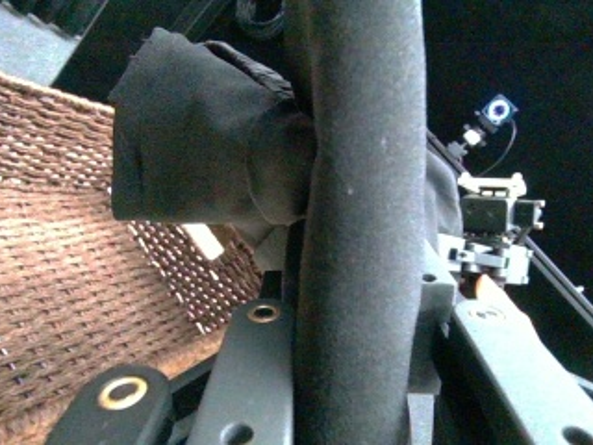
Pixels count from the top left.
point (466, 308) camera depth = 0.072 m
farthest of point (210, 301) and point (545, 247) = Point (545, 247)
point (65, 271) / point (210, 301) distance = 0.141 m
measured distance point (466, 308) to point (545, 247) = 1.289 m
